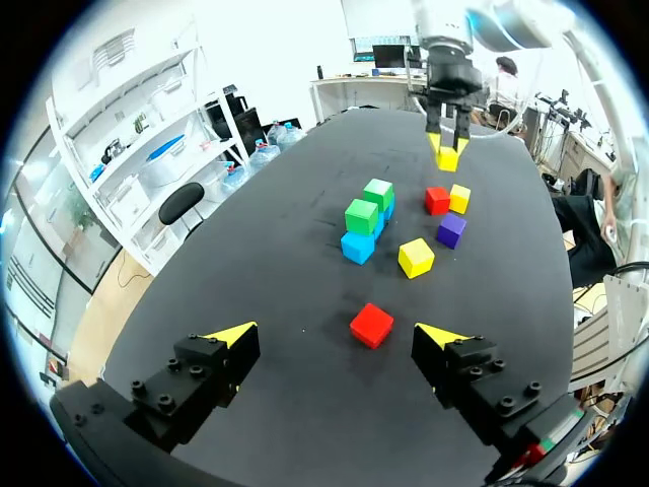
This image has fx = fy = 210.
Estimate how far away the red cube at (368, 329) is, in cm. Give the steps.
Physical span ≈ 3.5 cm
Endpoints: (361, 341), (382, 309)
Apparent span = sqrt((382 - 361)^2 + (341 - 309)^2) = 38 px
Distance = focal length * physical span / apparent span = 210 * 3.5 / 38 = 19.3 cm
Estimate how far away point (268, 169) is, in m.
0.48
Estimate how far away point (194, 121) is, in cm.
137.0
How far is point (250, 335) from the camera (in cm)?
9.6
